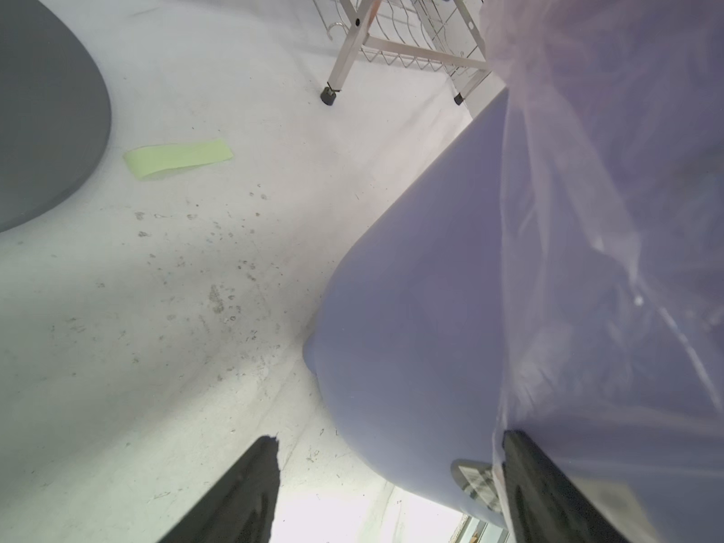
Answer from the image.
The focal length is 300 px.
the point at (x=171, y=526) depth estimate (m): 0.18
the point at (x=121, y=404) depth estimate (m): 0.18
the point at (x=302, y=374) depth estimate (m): 0.25
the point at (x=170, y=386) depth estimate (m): 0.20
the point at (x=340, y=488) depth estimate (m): 0.23
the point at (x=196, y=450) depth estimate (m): 0.19
